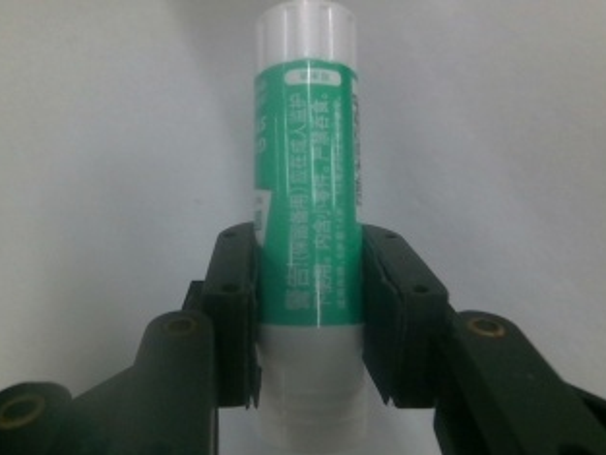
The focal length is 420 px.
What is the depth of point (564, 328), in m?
0.13
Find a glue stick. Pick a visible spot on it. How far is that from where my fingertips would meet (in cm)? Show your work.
Where the fingertips would meet: pixel (301, 256), depth ≈ 11.2 cm
Glue stick: pixel (306, 153), depth ≈ 7.7 cm
Forward = object depth - fingertip depth = 7.7 - 11.2 = -3.5 cm
Right of the fingertips ≈ -0.2 cm
Down from the fingertips ≈ -2.1 cm
Distance = sqrt(forward^2 + right^2 + down^2) = sqrt((-3.5)^2 + (-0.2)^2 + (-2.1)^2) = 4.1 cm
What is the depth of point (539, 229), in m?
0.14
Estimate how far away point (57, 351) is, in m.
0.15
